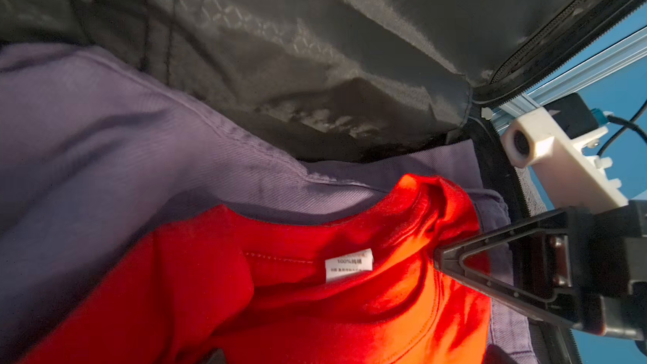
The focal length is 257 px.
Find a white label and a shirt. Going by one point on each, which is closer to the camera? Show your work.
White label: at (349, 263), depth ≈ 14.5 cm
Shirt: at (354, 358), depth ≈ 12.2 cm
Depths: 12.2 < 14.5
Closer: shirt
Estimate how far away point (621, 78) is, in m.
0.466
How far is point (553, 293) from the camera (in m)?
0.145
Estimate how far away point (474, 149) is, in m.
0.246
